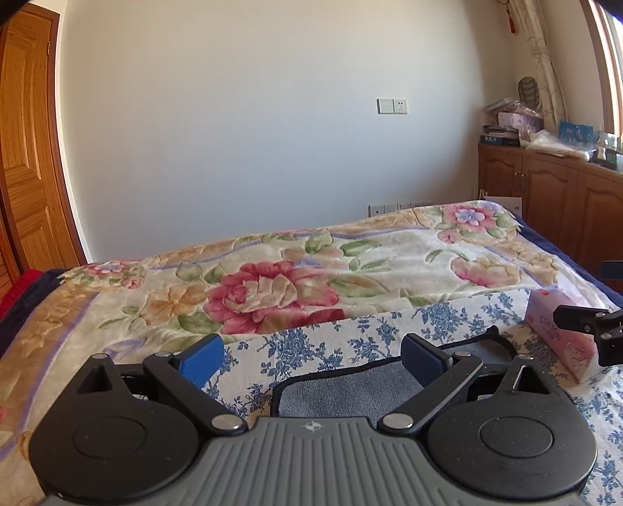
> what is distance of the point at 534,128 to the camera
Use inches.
42.3 in
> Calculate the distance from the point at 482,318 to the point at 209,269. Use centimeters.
57.1 cm
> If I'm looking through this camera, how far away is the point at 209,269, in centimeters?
65.0 cm
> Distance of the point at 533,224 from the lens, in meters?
1.127 m
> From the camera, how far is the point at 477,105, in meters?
1.306 m
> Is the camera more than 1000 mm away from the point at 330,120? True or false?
true
